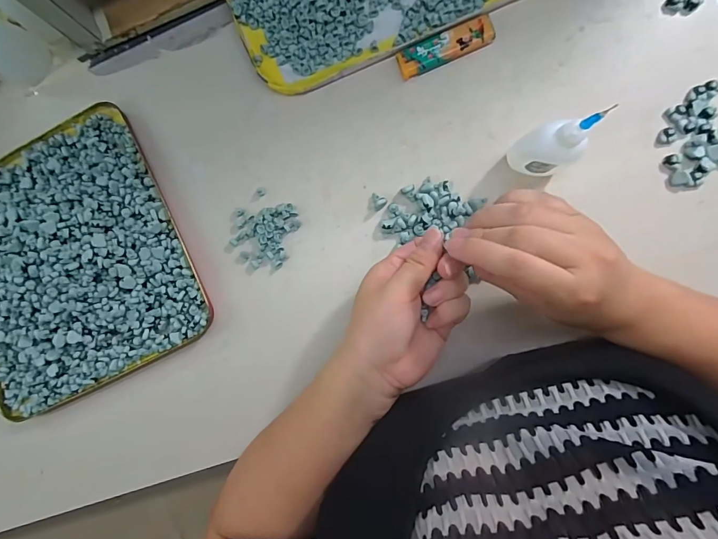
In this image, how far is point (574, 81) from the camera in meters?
0.348

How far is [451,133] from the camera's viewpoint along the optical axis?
0.358 metres

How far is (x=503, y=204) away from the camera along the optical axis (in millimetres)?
264

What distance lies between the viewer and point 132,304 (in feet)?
1.135

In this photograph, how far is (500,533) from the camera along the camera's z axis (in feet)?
0.709

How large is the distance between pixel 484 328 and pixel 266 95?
0.928 ft

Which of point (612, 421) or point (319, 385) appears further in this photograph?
point (319, 385)

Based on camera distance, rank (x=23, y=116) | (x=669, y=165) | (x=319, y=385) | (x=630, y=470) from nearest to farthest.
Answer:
(x=630, y=470)
(x=319, y=385)
(x=669, y=165)
(x=23, y=116)

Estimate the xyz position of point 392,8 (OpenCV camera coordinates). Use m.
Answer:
(0.027, -0.224, 0.350)

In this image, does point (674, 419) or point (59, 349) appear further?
point (59, 349)

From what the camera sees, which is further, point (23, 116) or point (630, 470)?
point (23, 116)

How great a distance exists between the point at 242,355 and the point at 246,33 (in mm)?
291

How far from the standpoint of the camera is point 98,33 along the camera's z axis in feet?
1.169

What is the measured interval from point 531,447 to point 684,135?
27.8 centimetres

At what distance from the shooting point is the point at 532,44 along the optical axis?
0.347m

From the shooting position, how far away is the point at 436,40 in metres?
0.345

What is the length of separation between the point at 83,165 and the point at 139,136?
0.192 feet

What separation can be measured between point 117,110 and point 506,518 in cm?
44.0

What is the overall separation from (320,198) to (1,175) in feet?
1.039

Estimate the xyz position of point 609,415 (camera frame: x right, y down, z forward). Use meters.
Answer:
(0.142, 0.084, 0.247)

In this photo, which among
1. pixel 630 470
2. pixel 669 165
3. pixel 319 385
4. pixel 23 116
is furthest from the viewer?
pixel 23 116

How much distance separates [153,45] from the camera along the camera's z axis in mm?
368

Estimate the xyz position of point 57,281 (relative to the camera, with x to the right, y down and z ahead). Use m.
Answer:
(-0.268, 0.010, 0.332)
